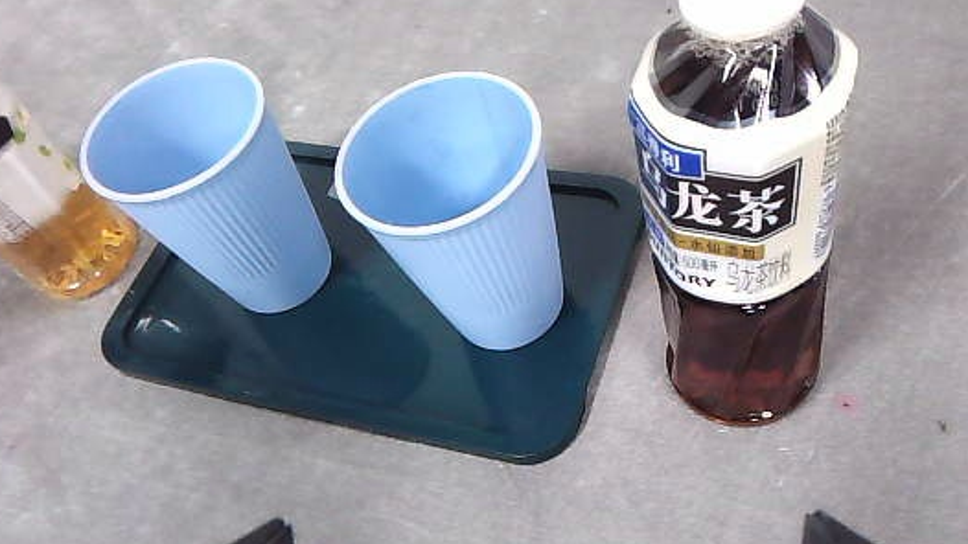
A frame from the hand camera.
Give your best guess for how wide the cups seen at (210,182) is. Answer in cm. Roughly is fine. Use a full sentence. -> The span of the cups seen at (210,182) from edge to edge is 7 centimeters.
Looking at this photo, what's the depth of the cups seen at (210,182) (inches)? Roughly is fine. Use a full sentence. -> The camera is separated from the cups seen at (210,182) by 14 inches.
